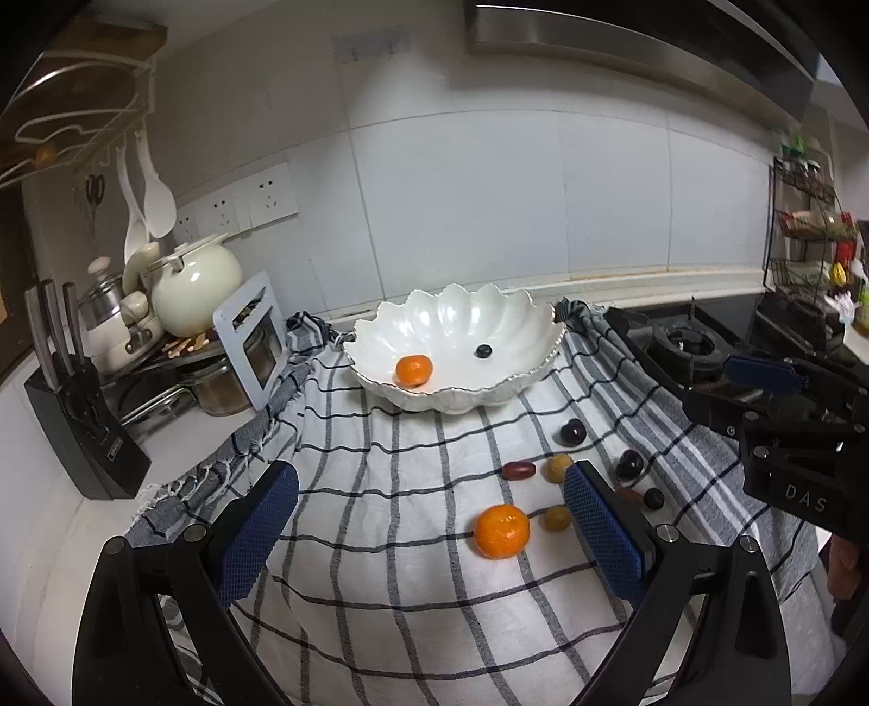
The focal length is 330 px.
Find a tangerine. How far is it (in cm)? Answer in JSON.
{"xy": [413, 370], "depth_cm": 40.4}
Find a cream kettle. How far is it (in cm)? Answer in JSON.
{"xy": [196, 294], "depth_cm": 36.5}
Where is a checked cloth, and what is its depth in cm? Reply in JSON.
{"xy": [381, 489], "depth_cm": 30.8}
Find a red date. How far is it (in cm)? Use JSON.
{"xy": [517, 470], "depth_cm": 29.0}
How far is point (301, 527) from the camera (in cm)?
27.6
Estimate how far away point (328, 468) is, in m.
0.338
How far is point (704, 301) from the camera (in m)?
0.506
